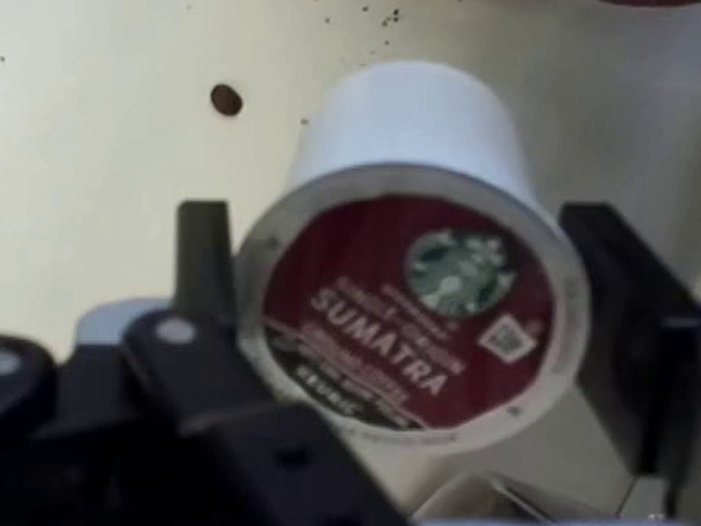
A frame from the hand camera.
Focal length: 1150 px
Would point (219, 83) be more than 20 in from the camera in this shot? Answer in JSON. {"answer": false}
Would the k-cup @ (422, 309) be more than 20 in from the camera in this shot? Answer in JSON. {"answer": false}
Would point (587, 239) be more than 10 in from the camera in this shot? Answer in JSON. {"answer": false}
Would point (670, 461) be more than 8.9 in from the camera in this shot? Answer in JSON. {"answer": false}
